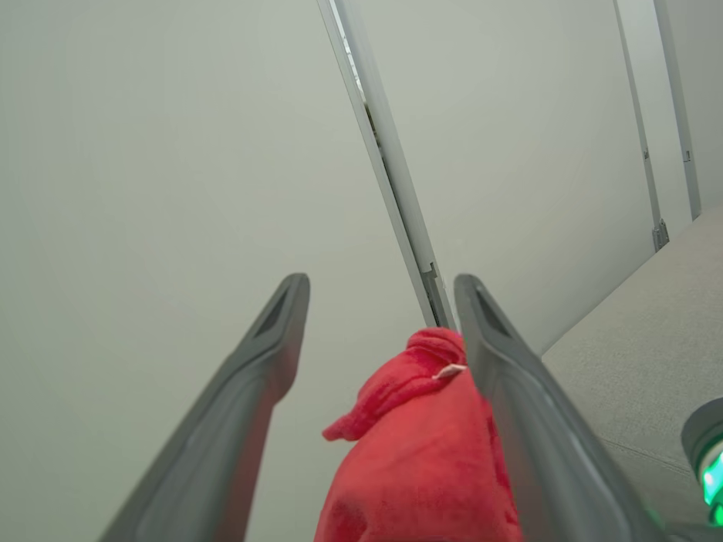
From the camera's point of view, how much farther is the spot at pixel column 365, row 292 than the spot at pixel column 101, row 192 in inches?
approx. 8.2 inches
From the camera's point of view, how much farther is the spot at pixel column 373, row 189 than the spot at pixel column 596, row 409 in inches?
approx. 9.7 inches
From the camera's point of view, how much farther is the spot at pixel column 488, row 240 than the spot at pixel column 79, row 112 in inches?
approx. 15.0 inches
Find the distance between the spot at pixel column 641, row 355 and the camera. Answer in inches.
approx. 20.1 inches
Calculate the distance from the spot at pixel column 79, row 112 to the spot at pixel column 641, row 355. Answer in inches.
approx. 32.9 inches
